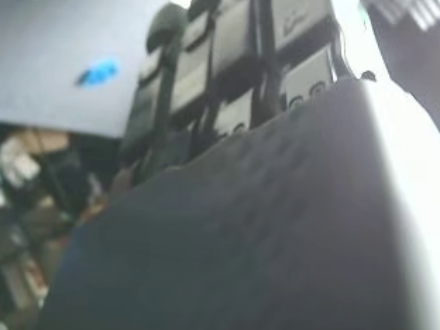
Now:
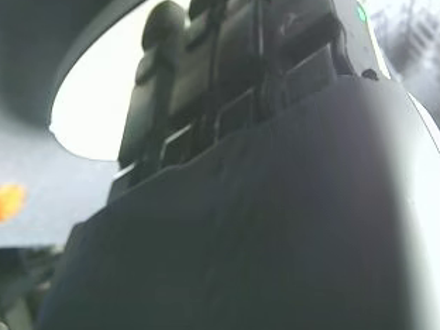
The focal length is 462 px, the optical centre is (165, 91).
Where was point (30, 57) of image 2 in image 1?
out of view
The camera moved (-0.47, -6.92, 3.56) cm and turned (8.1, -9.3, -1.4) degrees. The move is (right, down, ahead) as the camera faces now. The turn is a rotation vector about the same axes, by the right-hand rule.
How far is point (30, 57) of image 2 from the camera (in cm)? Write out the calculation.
Match in image 1: out of view, so can't triangulate
Depth: about 22.5 cm
